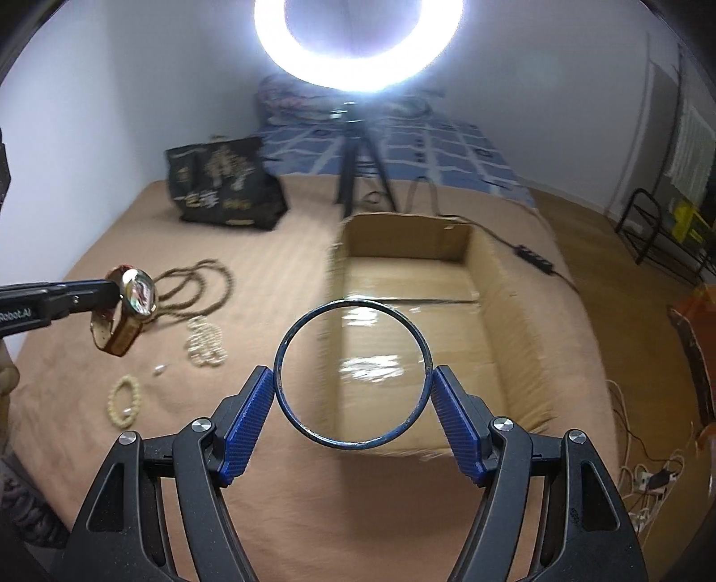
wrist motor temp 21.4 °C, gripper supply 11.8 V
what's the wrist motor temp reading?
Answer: 21.4 °C
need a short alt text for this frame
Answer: A gripper holds a bangle in front of a cardboard box on a bed, with jewellery lying to the left.
Taking 0.14 m as the threshold, is the open cardboard box at x=487, y=314 beyond it from the camera? (Y/N)
Answer: Y
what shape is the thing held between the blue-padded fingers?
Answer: It's a thin round hoop.
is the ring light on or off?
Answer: switched on
